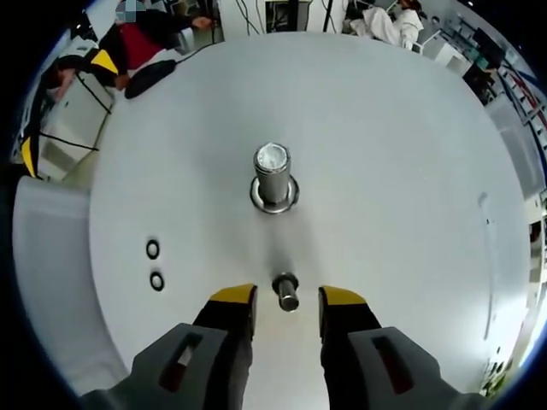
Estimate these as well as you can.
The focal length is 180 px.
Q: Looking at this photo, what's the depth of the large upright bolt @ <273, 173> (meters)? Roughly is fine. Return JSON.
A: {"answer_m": 0.09}
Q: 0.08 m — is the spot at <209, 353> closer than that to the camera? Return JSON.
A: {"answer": true}
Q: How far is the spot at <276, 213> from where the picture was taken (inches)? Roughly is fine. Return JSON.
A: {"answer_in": 5}
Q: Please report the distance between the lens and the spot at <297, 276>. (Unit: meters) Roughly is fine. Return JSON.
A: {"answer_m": 0.13}
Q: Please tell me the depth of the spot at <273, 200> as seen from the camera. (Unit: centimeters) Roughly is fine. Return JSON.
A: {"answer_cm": 12}
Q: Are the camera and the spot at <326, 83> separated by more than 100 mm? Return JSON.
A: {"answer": true}
